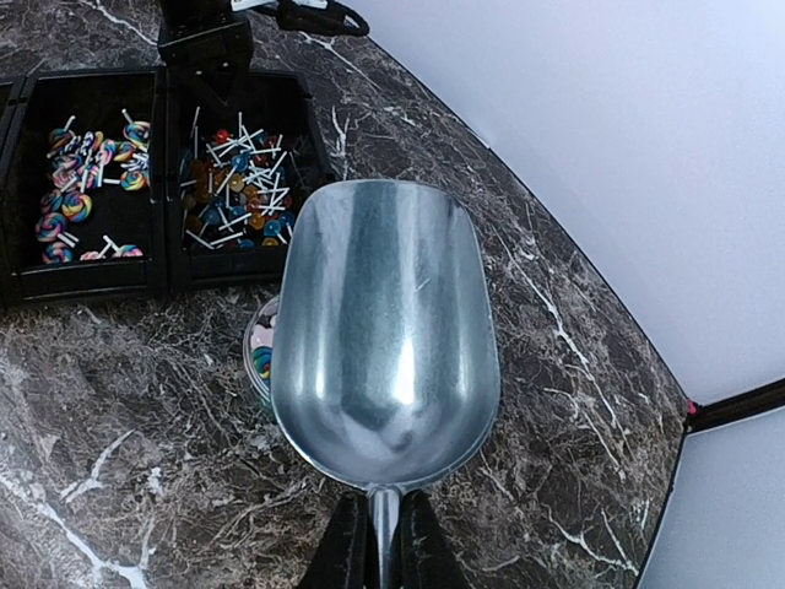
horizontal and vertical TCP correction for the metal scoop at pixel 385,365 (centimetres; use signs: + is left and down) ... [-0.1, -2.3]
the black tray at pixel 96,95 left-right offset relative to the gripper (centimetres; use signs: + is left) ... +23.6
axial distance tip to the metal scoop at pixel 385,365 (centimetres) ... 2.9
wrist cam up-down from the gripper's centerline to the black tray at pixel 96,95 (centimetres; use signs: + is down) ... -12.2
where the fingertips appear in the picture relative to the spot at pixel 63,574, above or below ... above
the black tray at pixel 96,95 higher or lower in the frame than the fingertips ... higher
